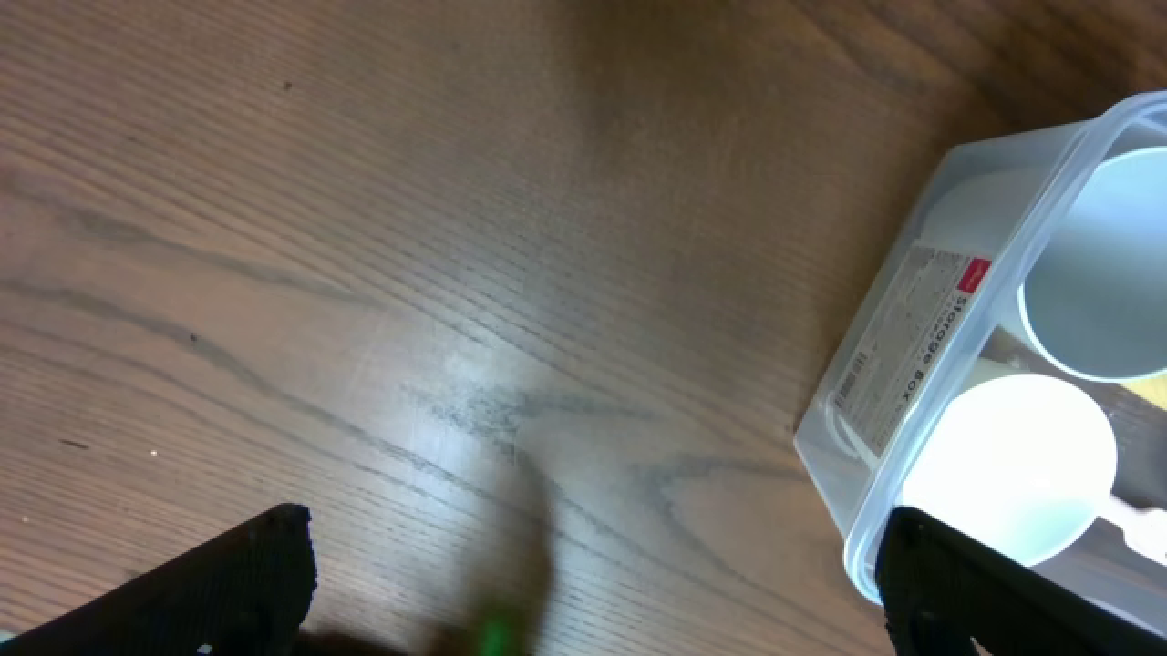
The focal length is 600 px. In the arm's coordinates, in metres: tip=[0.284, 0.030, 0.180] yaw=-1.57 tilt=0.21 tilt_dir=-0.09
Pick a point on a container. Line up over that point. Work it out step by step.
Container: pixel (938, 307)
Where the gripper would land: (578, 302)
Error right in the image ~ 0.128 m
Error up in the image ~ 0.013 m
Image right, in the arm's axes = (cos(yaw), sin(yaw)) = (cos(-1.57), sin(-1.57)) = (0.001, -1.000)
Image up, in the arm's axes = (-sin(yaw), cos(yaw)) = (1.000, 0.001)
Move = error right * image right + error up * image up = 0.128 * (0.001, -1.000) + 0.013 * (1.000, 0.001) = (0.013, -0.128) m
Target = tip + move = (0.284, 0.030) + (0.013, -0.128) = (0.297, -0.098) m
Distance to move = sqrt(0.013**2 + (-0.128)**2) = 0.129 m
Lined up before moving (within 0.02 m)? 0.129 >= 0.02, so no
